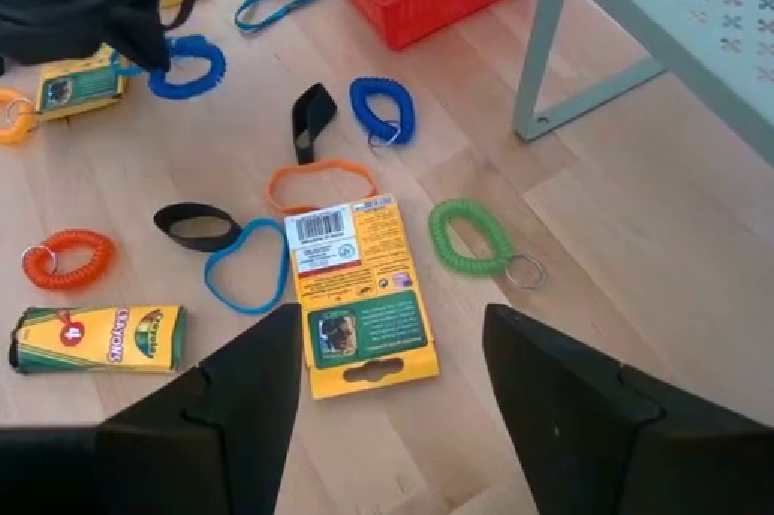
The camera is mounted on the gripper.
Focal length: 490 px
the yellow-and-green crayon box at 105,337 offset from gripper (L/R): 0.156 m left
lateral gap from the jaws to the orange coil at 72,238: 0.201 m left
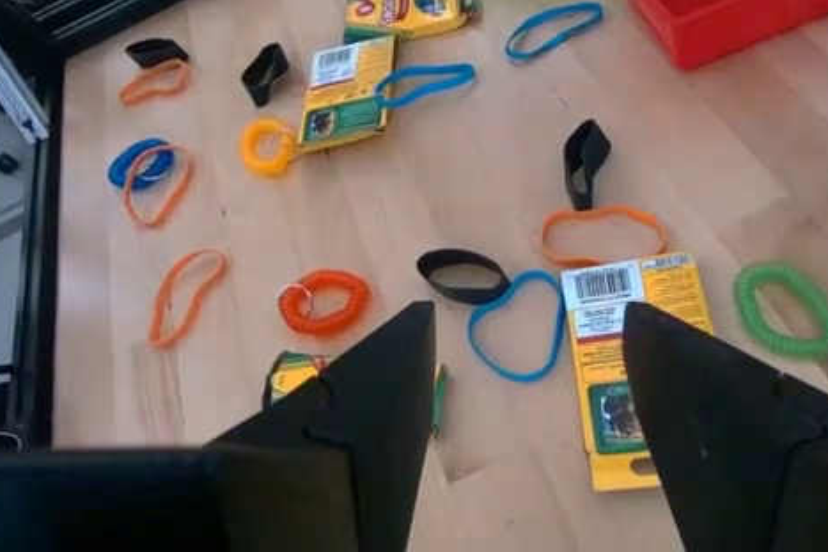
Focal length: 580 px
the orange coil at 321,279 offset from gripper (L/R): 0.114 m left
lateral gap from the jaws to the green coil at 818,348: 0.149 m right
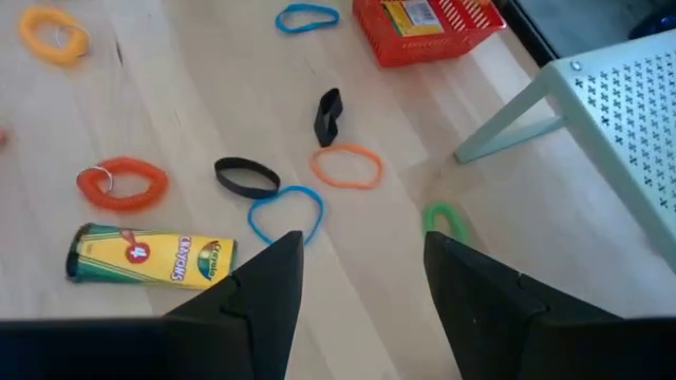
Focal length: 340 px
the yellow-and-green crayon box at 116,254 offset from gripper (L/R): 0.159 m left
lateral gap from the jaws to the orange coil at 118,165: 0.180 m left
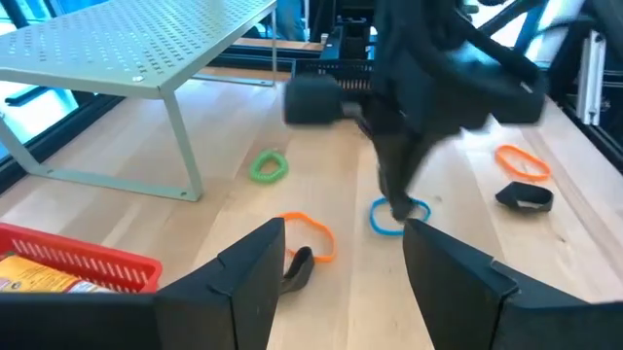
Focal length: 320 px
the red basket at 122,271 offset from gripper (L/R): 0.147 m left
